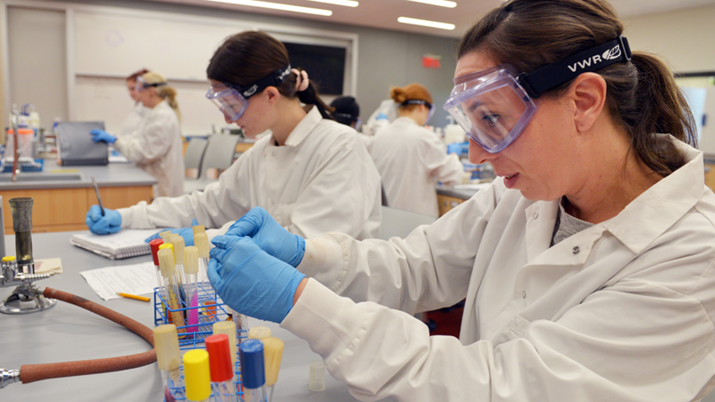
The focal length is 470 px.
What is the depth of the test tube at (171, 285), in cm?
88.9
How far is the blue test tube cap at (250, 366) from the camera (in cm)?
55.0
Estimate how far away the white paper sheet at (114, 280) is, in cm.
135.4
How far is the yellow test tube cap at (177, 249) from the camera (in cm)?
89.5
